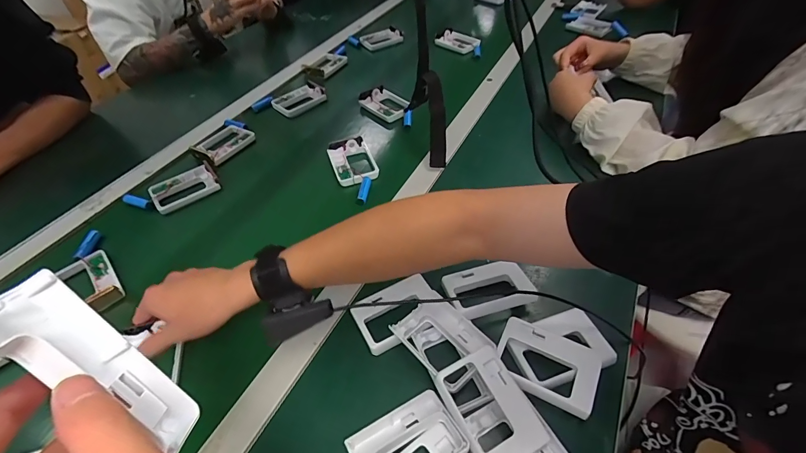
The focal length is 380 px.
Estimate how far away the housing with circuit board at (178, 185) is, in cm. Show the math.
Endpoints: (152, 202), (216, 174)
Actual size: about 11.2 cm
Size in the image = sqrt((216 - 152)^2 + (202 - 174)^2) = 70 px
Depth = focal length * actual size / size in the image = 380 * 11.2 / 70 = 60.8 cm
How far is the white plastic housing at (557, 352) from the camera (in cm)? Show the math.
Endpoints: (498, 344), (596, 388)
Actual size: about 10.6 cm
Size in the image = sqrt((596 - 498)^2 + (388 - 344)^2) = 107 px
Depth = focal length * actual size / size in the image = 380 * 10.6 / 107 = 37.6 cm
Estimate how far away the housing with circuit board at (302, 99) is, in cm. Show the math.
Endpoints: (277, 111), (324, 88)
Actual size: about 10.9 cm
Size in the image = sqrt((324 - 277)^2 + (111 - 88)^2) = 52 px
Depth = focal length * actual size / size in the image = 380 * 10.9 / 52 = 79.7 cm
